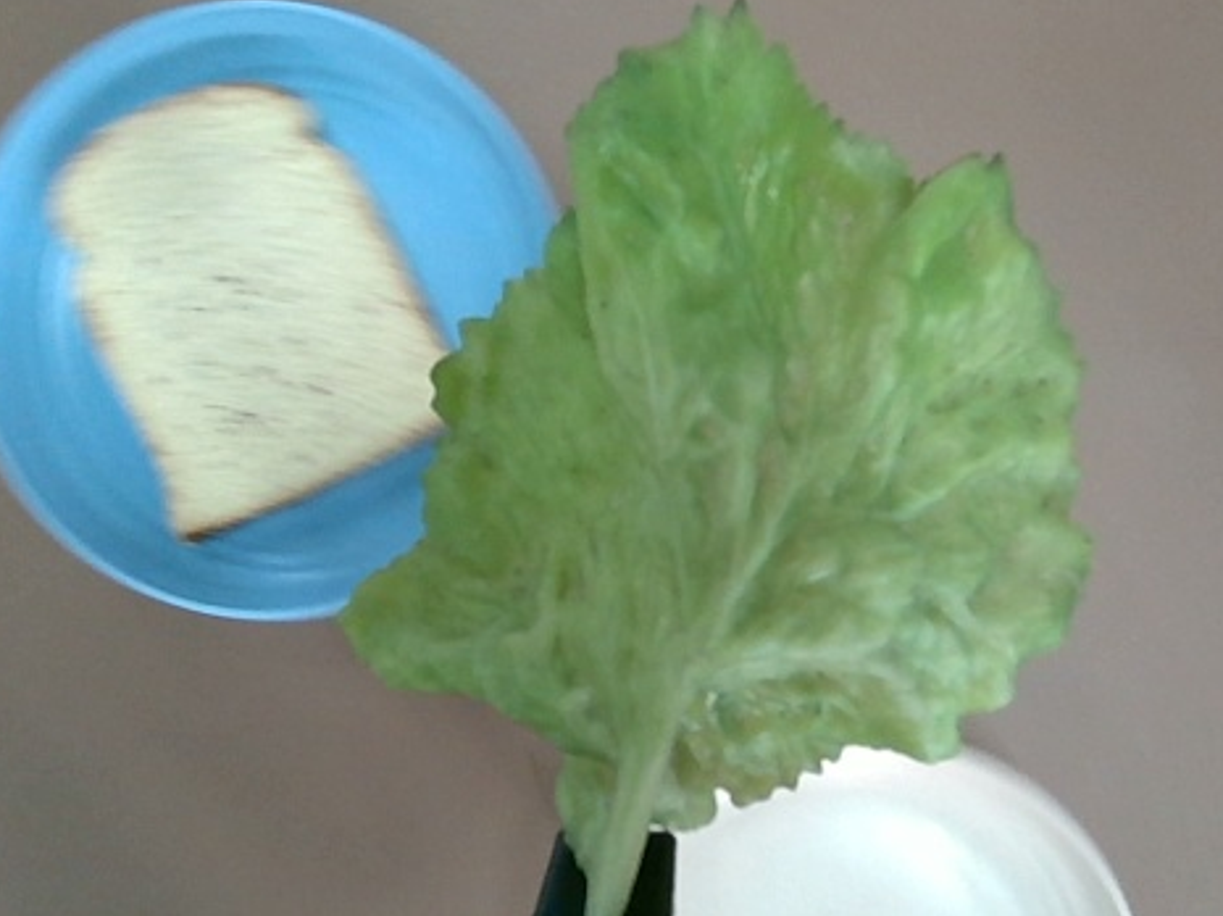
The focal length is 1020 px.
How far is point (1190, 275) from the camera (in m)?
0.349
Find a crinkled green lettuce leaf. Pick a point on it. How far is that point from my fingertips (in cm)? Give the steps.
Where the fingertips would meet: at (620, 896), depth ≈ 16.4 cm
Crinkled green lettuce leaf: at (748, 488), depth ≈ 14.3 cm
Ahead = object depth - fingertip depth = 14.3 - 16.4 = -2.1 cm
Right of the fingertips ≈ 1.9 cm
Down from the fingertips ≈ -6.5 cm
Total distance = sqrt(ahead^2 + right^2 + down^2) = sqrt((-2.1)^2 + 1.9^2 + (-6.5)^2) = 7.1 cm
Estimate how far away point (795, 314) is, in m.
0.140
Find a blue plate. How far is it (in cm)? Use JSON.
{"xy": [451, 172], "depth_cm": 32.9}
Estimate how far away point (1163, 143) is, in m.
0.346
